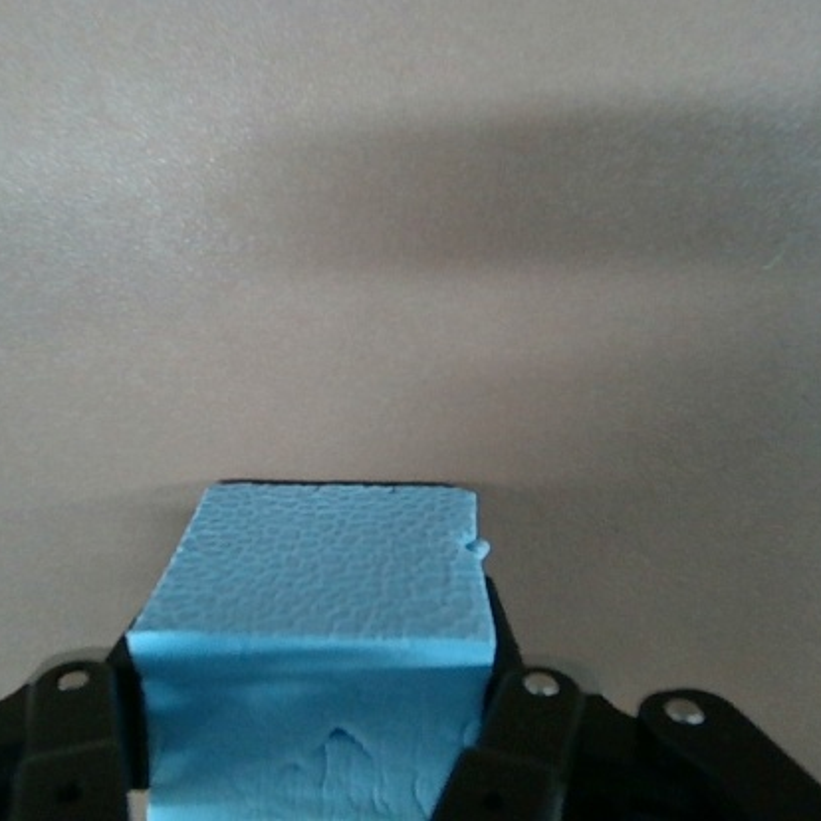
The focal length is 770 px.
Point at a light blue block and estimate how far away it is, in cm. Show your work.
Location: (312, 641)
Edge pixels: (131, 652), (492, 652)
Size in the image = 492 - 131 = 361 px
Actual size ≈ 5.6 cm
Distance = focal length · actual size / size in the image = 770 · 5.6 / 361 = 11.9 cm
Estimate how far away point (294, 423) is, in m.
0.166
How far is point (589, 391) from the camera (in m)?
0.161
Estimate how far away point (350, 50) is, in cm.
15.0
